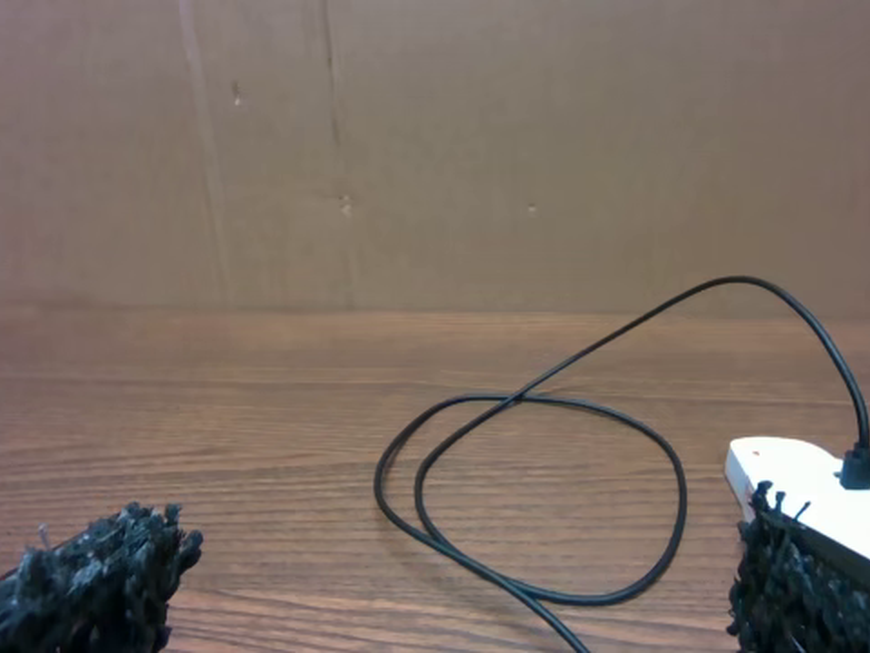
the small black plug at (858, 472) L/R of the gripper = Right
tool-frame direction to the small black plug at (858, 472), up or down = Down
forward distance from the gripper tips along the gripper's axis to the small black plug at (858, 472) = 16 centimetres
